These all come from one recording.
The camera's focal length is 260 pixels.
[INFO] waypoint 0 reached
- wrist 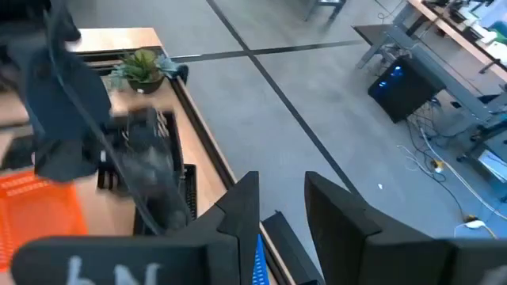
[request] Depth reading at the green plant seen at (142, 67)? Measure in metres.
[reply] Its depth is about 0.63 m.
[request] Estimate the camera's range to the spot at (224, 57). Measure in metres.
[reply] 2.33 m, roughly.
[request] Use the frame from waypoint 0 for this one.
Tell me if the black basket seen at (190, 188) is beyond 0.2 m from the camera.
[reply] Yes.
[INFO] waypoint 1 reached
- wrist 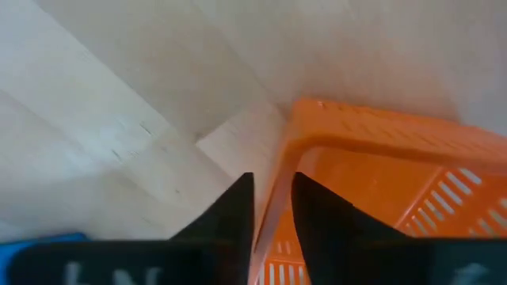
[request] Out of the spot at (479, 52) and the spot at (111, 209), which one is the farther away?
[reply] the spot at (111, 209)
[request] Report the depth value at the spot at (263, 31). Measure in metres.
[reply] The camera is 0.10 m from the spot at (263, 31).
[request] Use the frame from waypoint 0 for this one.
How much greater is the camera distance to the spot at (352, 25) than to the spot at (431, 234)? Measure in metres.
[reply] Roughly 1.86 m.
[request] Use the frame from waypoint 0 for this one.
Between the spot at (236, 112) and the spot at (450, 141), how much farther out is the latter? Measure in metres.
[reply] Around 0.74 m deeper.
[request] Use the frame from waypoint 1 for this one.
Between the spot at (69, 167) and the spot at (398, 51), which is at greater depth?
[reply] The spot at (69, 167) is more distant.
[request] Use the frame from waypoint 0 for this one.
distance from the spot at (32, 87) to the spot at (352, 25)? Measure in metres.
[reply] It's about 4.22 m.
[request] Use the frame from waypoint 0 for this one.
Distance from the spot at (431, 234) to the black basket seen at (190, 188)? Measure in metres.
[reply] Approximately 2.03 m.
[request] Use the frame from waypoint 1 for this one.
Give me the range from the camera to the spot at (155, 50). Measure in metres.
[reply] Depth: 0.11 m.
